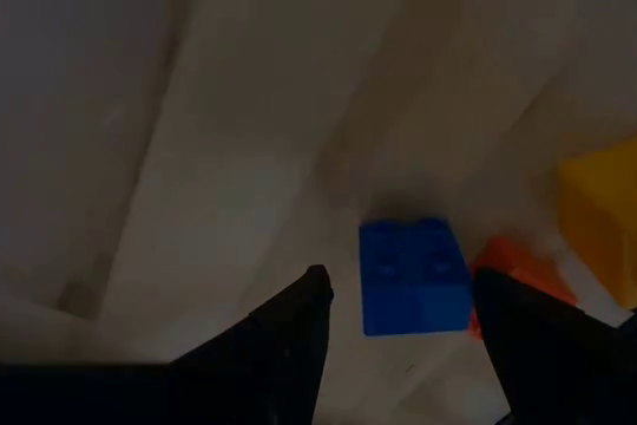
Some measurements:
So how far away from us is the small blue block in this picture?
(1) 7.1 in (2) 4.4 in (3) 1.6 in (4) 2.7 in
2
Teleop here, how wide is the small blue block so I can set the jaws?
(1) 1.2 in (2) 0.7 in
1
